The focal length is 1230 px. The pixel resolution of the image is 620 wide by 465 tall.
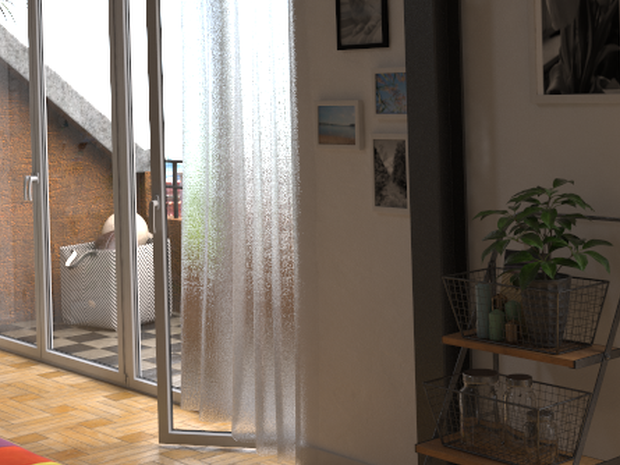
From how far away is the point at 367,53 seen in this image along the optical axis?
14.5 ft

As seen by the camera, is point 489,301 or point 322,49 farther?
point 322,49

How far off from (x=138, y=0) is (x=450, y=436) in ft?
10.1

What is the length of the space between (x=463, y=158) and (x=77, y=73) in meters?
3.05

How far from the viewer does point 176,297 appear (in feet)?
17.2

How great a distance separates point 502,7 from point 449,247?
813 mm

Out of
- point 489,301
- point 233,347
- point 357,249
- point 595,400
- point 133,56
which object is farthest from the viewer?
point 133,56

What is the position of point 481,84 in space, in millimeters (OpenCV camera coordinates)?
(565, -487, 4037)

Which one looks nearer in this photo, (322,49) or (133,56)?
(322,49)

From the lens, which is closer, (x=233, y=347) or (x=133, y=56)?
(x=233, y=347)

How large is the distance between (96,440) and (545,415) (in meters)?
2.53

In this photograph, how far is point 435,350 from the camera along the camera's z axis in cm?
409

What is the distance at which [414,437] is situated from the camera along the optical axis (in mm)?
4459

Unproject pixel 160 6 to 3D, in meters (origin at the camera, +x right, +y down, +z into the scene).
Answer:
(-0.63, -0.95, 5.11)

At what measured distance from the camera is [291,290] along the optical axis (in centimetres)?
485

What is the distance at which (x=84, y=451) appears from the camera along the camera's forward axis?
5.29m

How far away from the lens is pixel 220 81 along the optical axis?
499 cm

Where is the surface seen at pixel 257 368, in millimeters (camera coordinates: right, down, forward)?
(-208, 527, 4968)

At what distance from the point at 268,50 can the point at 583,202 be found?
1.73 m

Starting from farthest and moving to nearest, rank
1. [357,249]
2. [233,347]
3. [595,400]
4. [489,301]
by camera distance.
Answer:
[233,347] > [357,249] > [489,301] > [595,400]

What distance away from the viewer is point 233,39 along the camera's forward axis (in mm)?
4991

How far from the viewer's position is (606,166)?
370 centimetres

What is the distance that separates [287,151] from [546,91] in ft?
4.25
